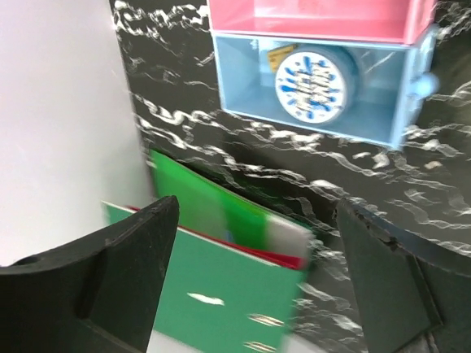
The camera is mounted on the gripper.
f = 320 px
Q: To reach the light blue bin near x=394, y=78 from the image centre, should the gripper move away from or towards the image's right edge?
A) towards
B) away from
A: A
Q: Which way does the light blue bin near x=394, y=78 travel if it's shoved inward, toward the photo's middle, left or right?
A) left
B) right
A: A
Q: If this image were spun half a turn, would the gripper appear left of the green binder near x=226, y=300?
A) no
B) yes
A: B
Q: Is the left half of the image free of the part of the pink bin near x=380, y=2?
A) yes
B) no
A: A
